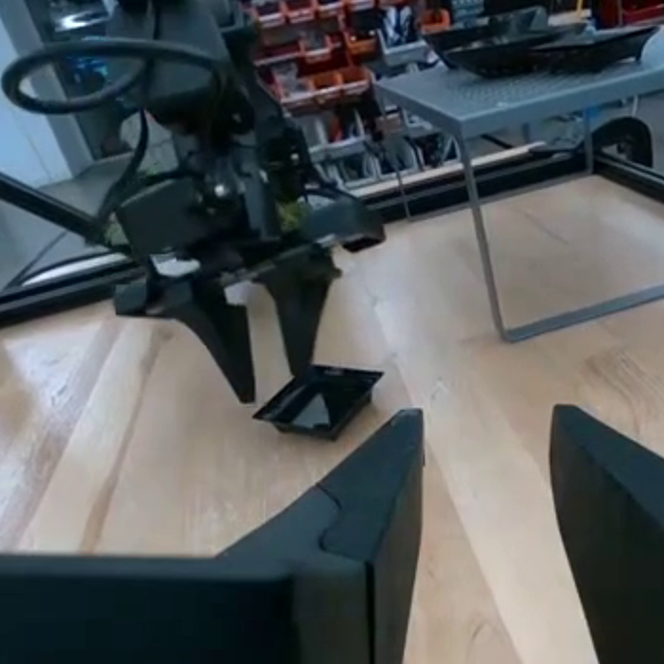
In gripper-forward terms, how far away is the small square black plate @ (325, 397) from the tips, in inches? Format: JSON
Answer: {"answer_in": 9.9}
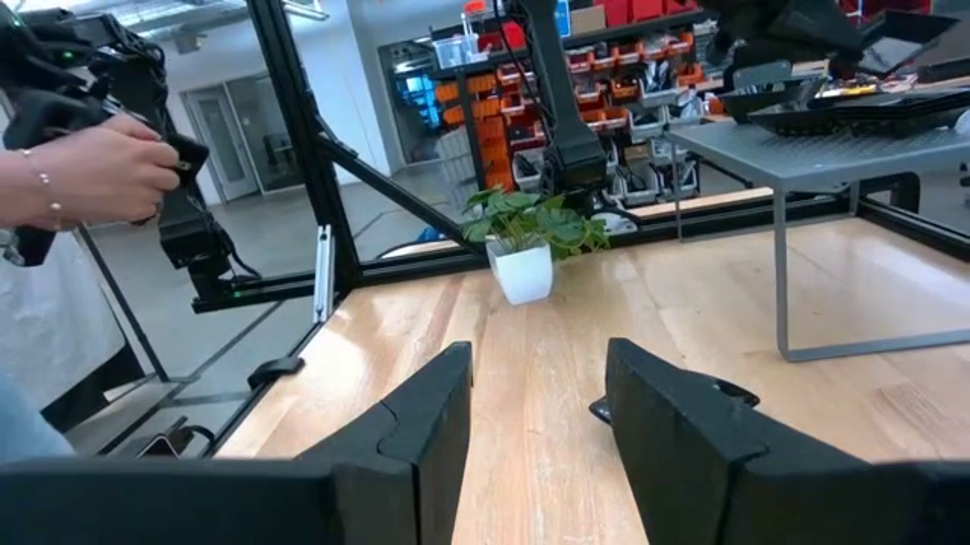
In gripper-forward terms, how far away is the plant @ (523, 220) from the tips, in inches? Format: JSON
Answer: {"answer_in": 17.3}
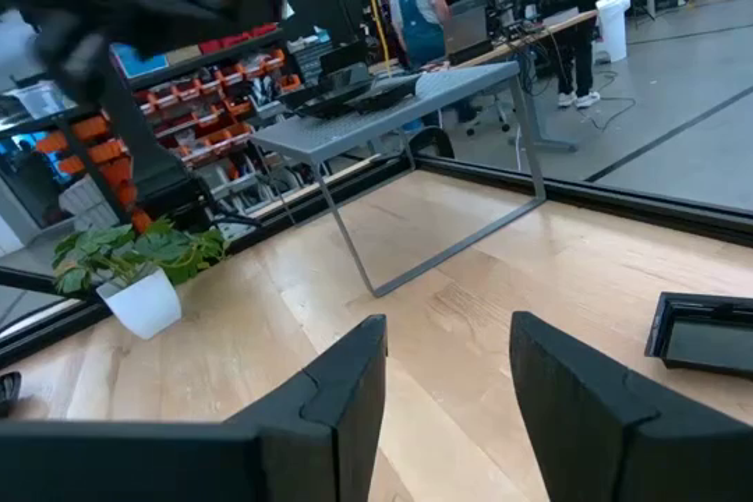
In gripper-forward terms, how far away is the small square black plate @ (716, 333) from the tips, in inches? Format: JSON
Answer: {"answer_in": 5.4}
